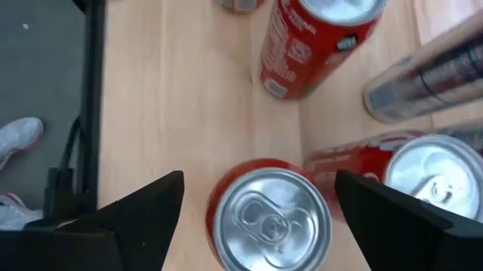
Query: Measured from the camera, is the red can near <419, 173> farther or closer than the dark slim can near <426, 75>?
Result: closer
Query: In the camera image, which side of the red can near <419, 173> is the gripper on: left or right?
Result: left
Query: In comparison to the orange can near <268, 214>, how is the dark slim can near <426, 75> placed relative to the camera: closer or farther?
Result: farther
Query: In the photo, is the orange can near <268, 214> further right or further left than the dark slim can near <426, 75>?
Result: left
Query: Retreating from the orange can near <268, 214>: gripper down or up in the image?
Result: up
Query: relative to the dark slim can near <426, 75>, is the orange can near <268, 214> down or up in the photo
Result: down
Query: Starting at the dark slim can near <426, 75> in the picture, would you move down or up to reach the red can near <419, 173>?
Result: down
